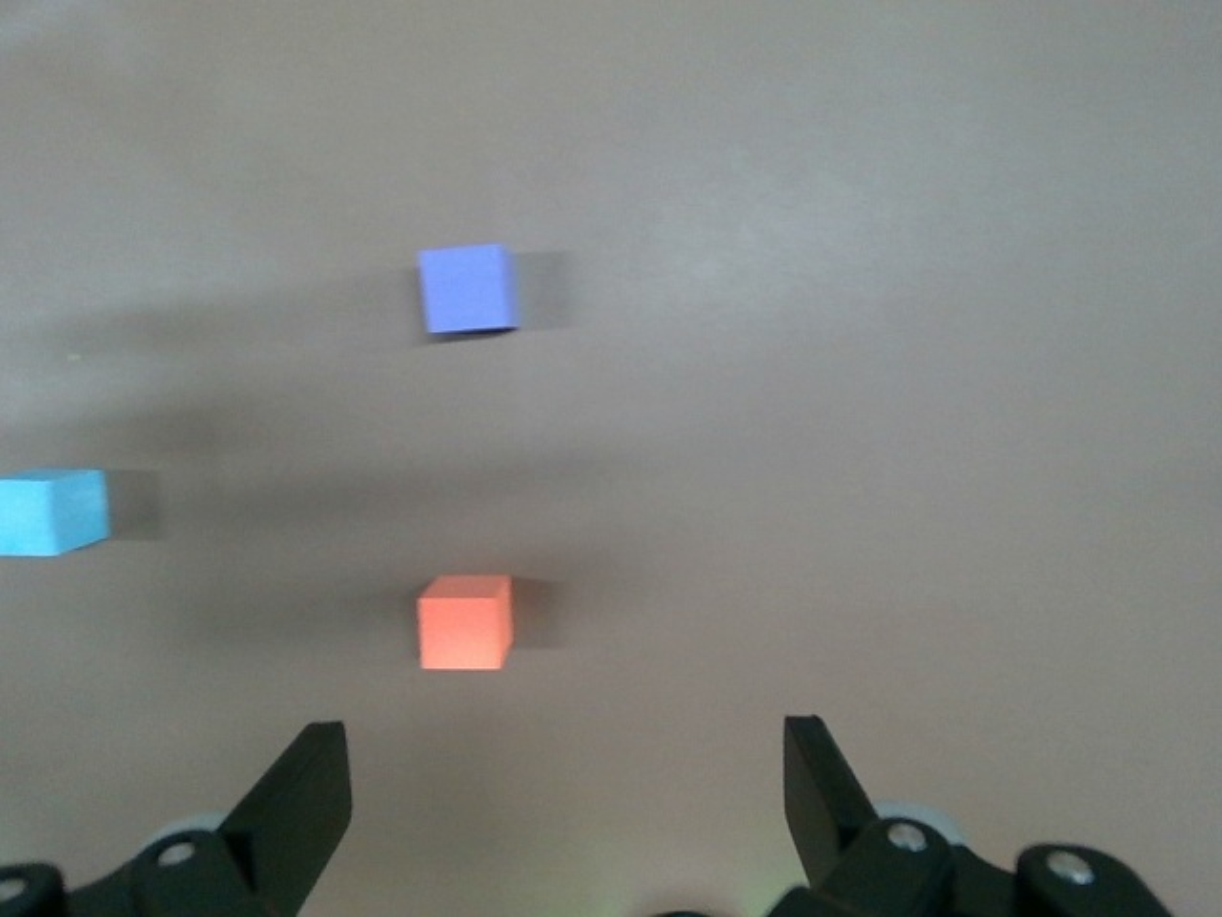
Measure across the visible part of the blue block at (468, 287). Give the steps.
True size ≈ 6.1 cm
Endpoints: (465, 246), (473, 332)
Size in the image = √((473 − 465)² + (332 − 246)²) = 86 px
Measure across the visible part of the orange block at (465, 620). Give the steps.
True size ≈ 7.6 cm
Endpoints: (465, 575), (465, 669)
Size in the image = 669 − 575 = 94 px
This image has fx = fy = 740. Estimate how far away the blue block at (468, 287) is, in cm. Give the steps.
Depth = focal length × true size ÷ size in the image = 740 × 6.1 ÷ 86 = 52.5 cm
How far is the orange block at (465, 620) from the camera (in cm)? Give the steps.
Depth = focal length × true size ÷ size in the image = 740 × 7.6 ÷ 94 = 59.8 cm
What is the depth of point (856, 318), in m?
0.589
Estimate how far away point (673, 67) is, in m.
0.560
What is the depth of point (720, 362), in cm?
59.9
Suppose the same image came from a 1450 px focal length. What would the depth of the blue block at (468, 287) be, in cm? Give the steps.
Depth = focal length × true size ÷ size in the image = 1450 × 6.1 ÷ 86 = 102.8 cm
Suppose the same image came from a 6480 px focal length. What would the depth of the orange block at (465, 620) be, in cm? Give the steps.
Depth = focal length × true size ÷ size in the image = 6480 × 7.6 ÷ 94 = 523.9 cm
